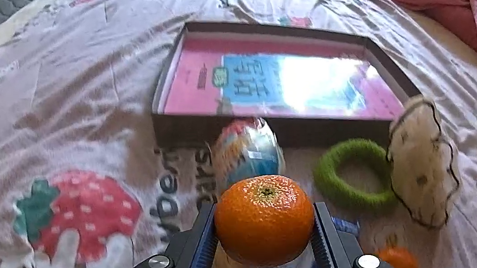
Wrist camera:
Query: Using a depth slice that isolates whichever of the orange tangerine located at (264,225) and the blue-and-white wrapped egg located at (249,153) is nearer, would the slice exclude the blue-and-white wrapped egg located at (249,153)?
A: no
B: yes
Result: B
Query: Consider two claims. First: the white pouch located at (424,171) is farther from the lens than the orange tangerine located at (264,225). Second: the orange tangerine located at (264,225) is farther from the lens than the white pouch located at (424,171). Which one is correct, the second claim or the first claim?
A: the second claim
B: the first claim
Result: B
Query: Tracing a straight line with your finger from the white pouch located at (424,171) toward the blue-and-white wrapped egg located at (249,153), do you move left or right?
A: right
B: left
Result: B
